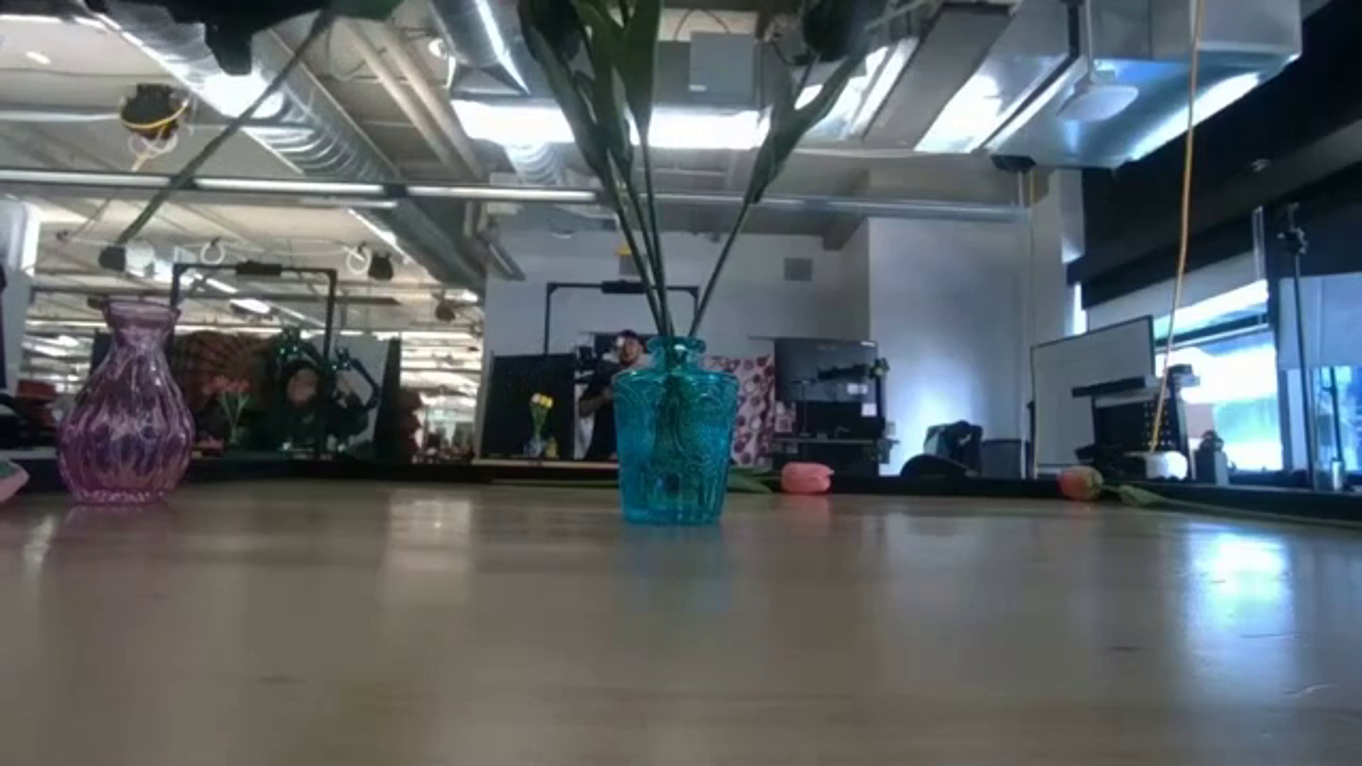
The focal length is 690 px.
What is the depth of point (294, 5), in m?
0.436
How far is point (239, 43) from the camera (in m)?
0.496
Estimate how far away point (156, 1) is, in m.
0.410
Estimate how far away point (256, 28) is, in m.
0.444
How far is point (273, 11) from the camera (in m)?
0.434
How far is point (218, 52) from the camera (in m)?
0.464
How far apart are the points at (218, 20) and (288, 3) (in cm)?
5.1
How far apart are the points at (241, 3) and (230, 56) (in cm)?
5.4
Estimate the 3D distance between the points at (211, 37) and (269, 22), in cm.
5.4
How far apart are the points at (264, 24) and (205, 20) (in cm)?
5.7
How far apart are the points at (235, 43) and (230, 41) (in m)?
0.003
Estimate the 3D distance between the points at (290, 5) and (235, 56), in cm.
6.8
